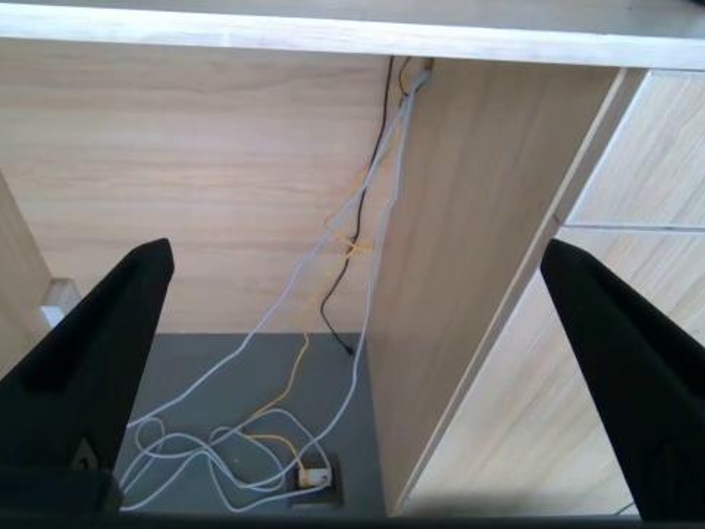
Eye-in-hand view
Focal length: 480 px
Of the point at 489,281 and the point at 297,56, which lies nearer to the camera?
The point at 489,281.
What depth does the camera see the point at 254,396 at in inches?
44.1 in.
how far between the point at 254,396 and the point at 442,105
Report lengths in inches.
29.9 in.
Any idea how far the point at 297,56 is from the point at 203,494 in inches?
33.8 in.
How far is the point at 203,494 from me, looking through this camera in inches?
39.2 in.
